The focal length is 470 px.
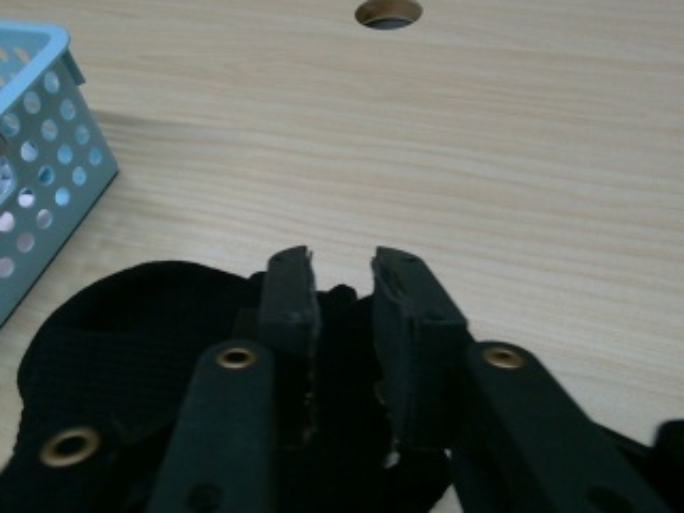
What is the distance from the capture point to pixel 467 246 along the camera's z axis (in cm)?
22.4

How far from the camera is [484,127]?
26.9cm

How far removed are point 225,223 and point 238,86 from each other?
11.8 centimetres

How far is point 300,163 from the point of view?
261 mm

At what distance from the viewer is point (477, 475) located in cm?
7.0

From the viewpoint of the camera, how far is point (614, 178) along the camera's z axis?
243 millimetres

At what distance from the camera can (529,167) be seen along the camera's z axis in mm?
250

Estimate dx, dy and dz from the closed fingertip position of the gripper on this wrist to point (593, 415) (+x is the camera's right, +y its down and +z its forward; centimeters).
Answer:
(9.3, 5.2, 6.5)

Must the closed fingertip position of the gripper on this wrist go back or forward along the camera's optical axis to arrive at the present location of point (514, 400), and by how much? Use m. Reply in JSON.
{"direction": "back", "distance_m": 0.050}

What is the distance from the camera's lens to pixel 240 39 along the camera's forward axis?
13.40 inches

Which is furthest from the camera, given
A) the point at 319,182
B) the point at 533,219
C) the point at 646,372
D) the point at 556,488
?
the point at 319,182

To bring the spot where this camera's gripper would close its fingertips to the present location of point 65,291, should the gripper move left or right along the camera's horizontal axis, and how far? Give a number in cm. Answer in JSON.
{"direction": "left", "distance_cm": 13.6}

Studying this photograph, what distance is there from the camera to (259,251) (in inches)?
8.95

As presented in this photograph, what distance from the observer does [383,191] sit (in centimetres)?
24.6

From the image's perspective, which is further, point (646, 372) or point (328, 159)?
point (328, 159)

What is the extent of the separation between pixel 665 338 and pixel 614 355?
0.022m

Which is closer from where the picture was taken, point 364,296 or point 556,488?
point 556,488

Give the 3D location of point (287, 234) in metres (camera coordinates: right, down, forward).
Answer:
(-0.028, -0.011, 0.233)

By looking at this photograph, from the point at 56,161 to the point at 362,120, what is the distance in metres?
0.168

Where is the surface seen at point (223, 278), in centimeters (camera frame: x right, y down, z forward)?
(-5.4, 1.0, 20.8)

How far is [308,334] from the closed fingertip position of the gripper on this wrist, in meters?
0.037

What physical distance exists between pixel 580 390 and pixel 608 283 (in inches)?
2.08

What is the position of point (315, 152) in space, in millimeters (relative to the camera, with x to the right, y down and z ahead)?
(-16, -59, 265)

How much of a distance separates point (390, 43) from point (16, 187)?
249mm

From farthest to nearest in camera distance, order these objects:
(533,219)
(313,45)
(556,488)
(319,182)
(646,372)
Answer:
(313,45), (319,182), (533,219), (646,372), (556,488)

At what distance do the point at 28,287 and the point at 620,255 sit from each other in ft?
0.915

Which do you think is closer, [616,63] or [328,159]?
[328,159]
